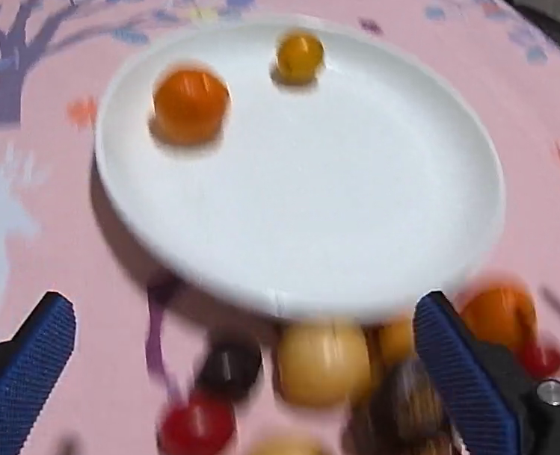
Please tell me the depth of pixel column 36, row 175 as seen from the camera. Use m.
The depth is 0.257 metres.
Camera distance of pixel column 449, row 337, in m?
Close to 0.098 metres.
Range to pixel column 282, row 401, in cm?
It's about 20.7 centimetres away.
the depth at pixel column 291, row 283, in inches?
About 9.3 inches from the camera.
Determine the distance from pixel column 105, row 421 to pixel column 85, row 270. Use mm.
roughly 82 millimetres
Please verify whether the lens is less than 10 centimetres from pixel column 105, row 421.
Nope
